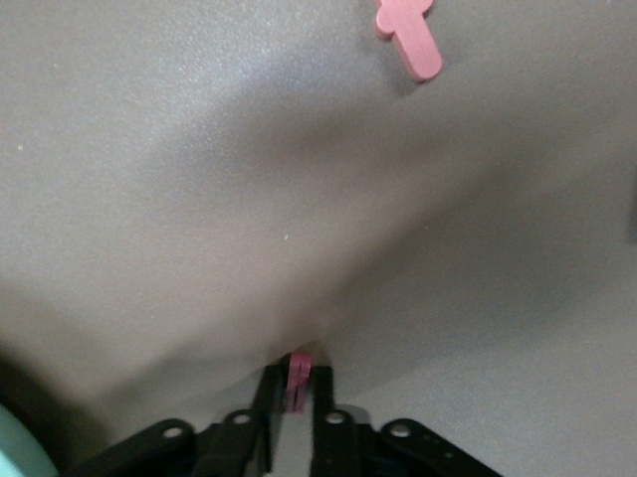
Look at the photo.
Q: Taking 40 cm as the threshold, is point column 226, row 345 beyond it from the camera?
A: No.
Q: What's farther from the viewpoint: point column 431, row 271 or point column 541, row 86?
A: Point column 431, row 271.
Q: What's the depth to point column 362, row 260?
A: 13.8 cm.
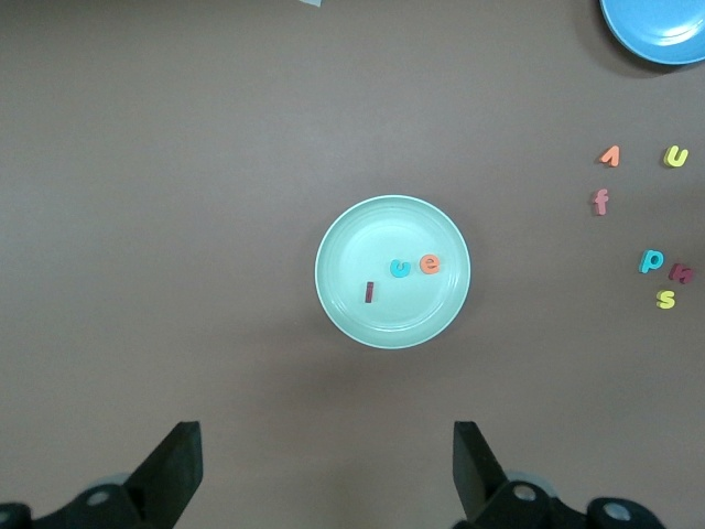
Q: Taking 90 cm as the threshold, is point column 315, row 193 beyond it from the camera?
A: No.
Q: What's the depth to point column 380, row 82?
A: 53.6 cm.
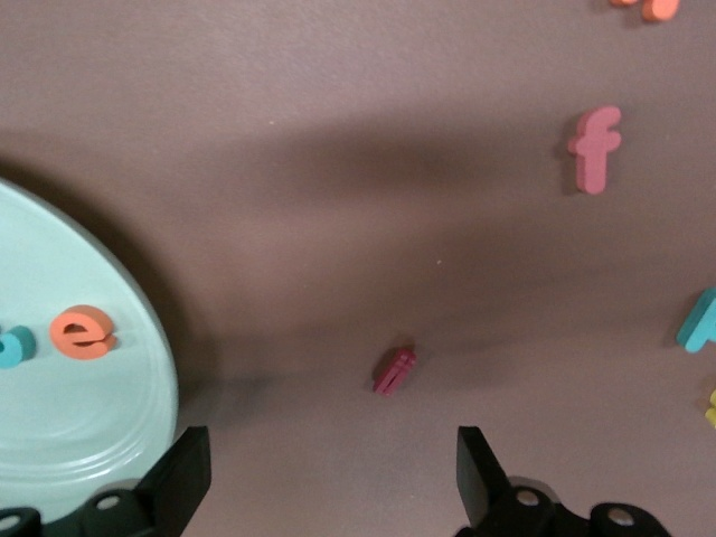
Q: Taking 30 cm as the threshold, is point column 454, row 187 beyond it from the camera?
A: No.
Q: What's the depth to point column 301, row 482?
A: 24.9 cm.
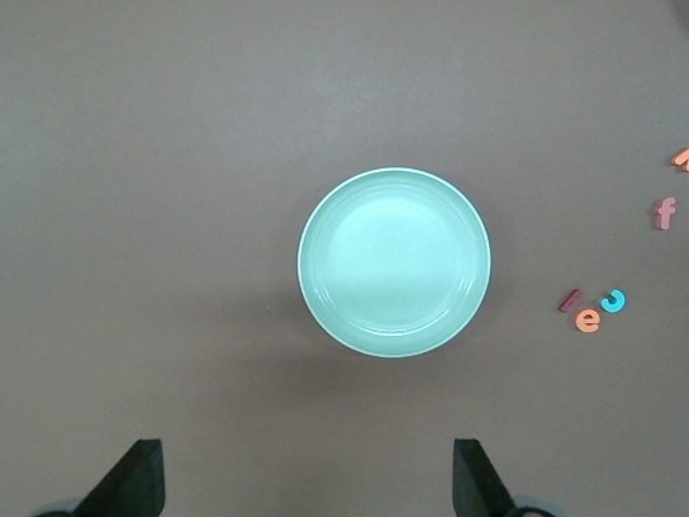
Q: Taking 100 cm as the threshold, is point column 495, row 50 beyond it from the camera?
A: No.
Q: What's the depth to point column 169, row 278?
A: 53.3 cm.
